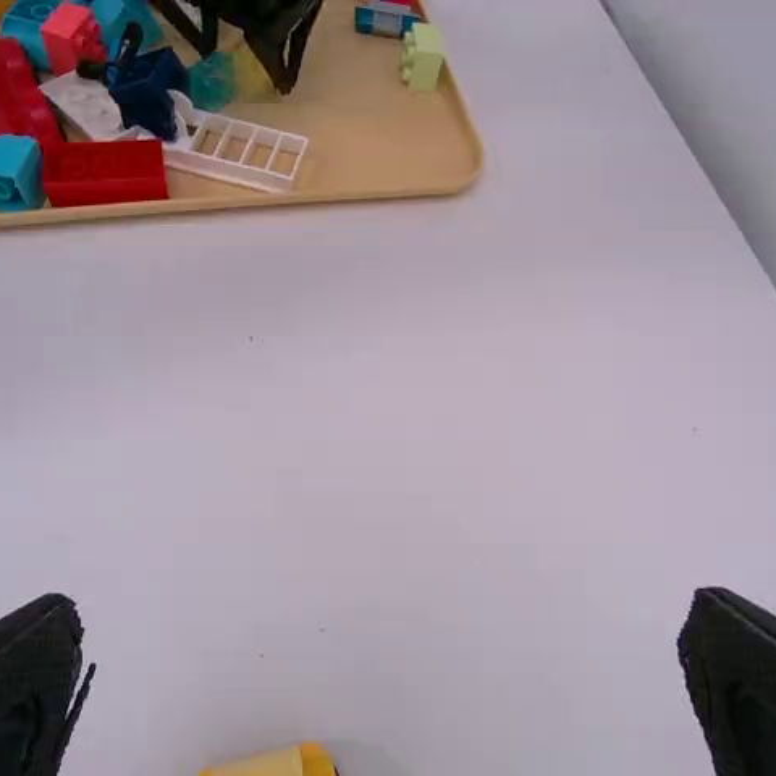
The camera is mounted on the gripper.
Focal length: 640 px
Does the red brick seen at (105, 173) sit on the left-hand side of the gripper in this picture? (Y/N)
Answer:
Y.
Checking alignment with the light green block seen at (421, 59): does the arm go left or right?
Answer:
Right.
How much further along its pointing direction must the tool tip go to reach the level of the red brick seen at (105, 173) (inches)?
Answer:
Around 11.7 inches.
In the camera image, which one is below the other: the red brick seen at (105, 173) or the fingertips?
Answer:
The fingertips.
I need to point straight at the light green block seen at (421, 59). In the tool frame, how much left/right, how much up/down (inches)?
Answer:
Right by 1.0 inches, up by 3.6 inches.
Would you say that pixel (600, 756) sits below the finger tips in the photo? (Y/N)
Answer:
Y.
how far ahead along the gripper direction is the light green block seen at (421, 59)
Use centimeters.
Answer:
Around 42.2 centimeters.
